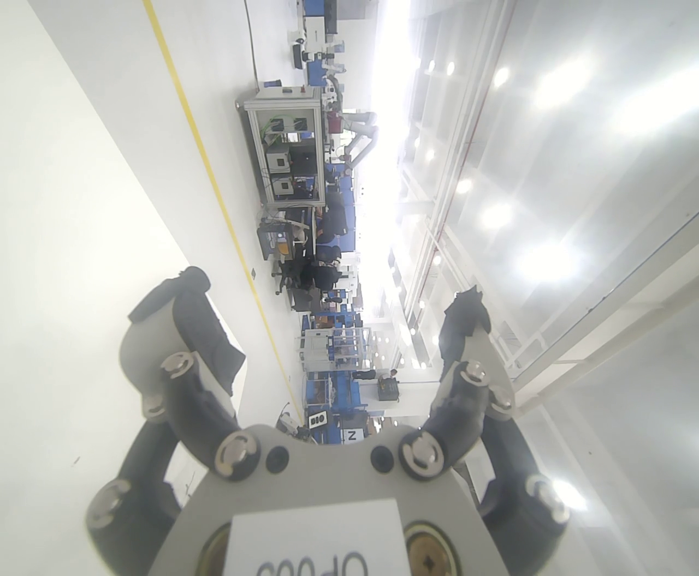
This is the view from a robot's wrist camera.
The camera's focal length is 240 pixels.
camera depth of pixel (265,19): 3.60 m
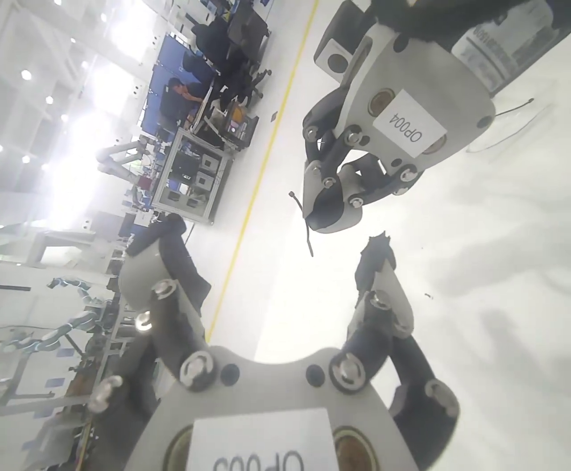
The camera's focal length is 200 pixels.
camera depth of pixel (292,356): 0.48 m
